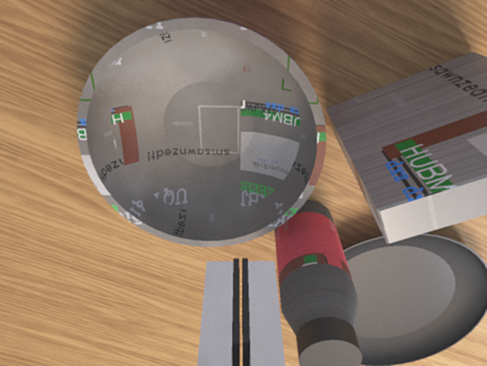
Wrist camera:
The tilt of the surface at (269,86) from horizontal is 30°.
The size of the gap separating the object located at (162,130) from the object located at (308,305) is 1.3 centimetres.
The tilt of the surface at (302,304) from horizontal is 69°.
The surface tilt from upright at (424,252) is 88°.
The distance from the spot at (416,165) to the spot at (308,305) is 8.8 centimetres.
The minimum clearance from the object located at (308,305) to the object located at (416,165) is 5.1 centimetres.
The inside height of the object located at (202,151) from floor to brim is 3.6 centimetres.
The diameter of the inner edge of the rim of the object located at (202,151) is 12.2 centimetres.
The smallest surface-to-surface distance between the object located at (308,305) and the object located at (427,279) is 0.5 centimetres.
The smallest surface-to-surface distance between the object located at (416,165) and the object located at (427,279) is 7.8 centimetres.
